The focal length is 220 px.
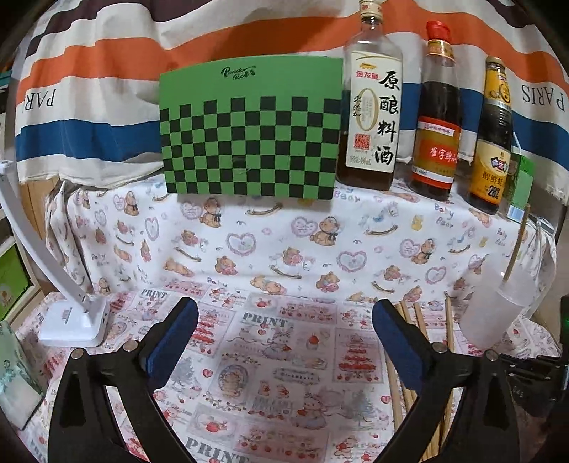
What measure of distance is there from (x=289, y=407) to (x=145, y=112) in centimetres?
38.5

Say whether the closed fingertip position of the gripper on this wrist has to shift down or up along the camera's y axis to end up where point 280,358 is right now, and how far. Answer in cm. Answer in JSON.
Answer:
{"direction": "down", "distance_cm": 8.9}

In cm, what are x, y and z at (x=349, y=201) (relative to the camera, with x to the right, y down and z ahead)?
(6.8, -3.8, 21.8)

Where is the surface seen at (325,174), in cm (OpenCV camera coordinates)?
(3.7, -5.6, 18.6)

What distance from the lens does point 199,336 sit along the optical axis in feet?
0.71

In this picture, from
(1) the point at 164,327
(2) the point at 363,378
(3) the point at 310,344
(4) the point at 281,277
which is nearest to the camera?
(1) the point at 164,327

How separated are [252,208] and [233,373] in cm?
17.2

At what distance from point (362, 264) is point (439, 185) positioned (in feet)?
0.47

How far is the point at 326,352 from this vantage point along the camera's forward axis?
20.8cm

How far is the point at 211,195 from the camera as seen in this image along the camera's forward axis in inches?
9.08

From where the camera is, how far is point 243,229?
0.801ft

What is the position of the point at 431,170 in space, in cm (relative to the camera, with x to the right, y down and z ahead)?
(18.3, -8.3, 21.5)

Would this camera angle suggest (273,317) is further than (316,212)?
Yes

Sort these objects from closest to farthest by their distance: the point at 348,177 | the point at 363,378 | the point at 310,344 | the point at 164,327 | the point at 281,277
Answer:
1. the point at 164,327
2. the point at 363,378
3. the point at 310,344
4. the point at 348,177
5. the point at 281,277

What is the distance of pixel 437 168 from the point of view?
0.21 metres

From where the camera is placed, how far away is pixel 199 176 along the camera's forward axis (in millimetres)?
199

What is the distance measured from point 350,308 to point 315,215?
134mm

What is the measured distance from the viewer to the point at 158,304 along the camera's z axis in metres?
0.26

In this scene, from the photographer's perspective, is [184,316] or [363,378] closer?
[184,316]

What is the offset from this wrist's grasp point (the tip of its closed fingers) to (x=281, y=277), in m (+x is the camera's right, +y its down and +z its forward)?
(-0.002, 0.016, 0.145)

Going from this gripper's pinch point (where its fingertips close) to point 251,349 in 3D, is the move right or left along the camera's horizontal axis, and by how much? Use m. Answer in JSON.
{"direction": "left", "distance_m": 0.033}

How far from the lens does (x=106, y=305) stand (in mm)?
220

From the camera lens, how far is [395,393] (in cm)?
15.4

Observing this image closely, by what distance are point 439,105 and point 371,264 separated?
8.70 inches

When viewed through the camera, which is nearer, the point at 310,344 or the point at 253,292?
the point at 310,344

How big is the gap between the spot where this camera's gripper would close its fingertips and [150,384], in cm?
9.2

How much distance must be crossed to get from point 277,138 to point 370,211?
0.400 feet
